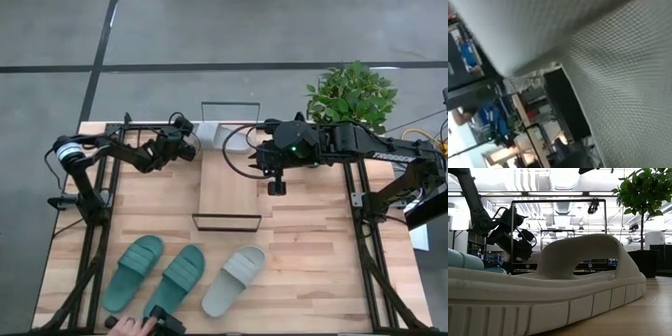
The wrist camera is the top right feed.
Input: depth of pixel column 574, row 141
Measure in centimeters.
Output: About 244.0 cm
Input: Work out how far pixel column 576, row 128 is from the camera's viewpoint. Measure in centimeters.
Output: About 243.5 cm
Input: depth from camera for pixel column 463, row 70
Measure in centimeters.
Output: About 298.7 cm
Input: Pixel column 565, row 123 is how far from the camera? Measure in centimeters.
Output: About 243.1 cm
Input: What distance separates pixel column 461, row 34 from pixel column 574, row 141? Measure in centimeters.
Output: About 149.2 cm
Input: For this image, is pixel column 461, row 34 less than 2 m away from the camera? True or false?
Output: False
